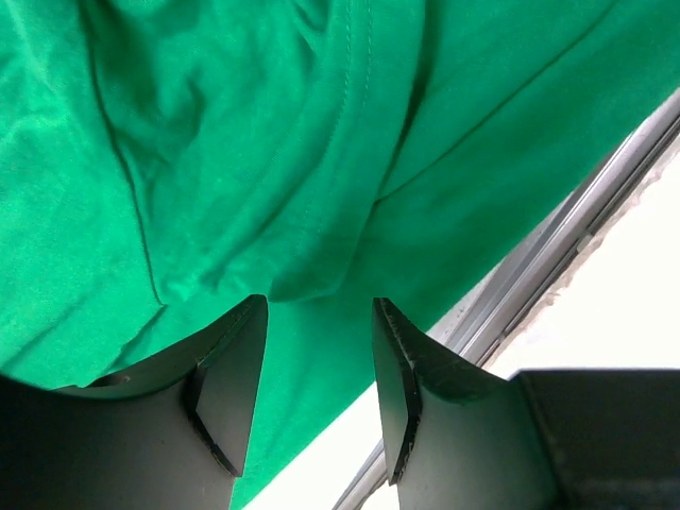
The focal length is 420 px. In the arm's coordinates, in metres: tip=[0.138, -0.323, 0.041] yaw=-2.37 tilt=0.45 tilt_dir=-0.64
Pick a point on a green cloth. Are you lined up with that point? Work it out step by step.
Green cloth: at (322, 156)
Spot straight below the gripper: (323, 278)
Offset right in the picture ≈ 0.001 m
Offset up in the picture ≈ 0.049 m
Picture right, in the arm's axes = (cos(yaw), sin(yaw)) = (cos(-2.37), sin(-2.37)) = (-0.717, -0.697)
Picture up, in the arm's axes = (-sin(yaw), cos(yaw)) = (0.697, -0.717)
Move = offset right * picture right + offset up * picture up = 0.001 * (-0.717, -0.697) + 0.049 * (0.697, -0.717) = (0.033, -0.036) m
Goal = tip + move = (0.138, -0.323) + (0.033, -0.036) = (0.171, -0.359) m
Distance to move = sqrt(0.033^2 + (-0.036)^2) = 0.049 m
Lined up (within 0.02 m)? 0.049 >= 0.02, so no
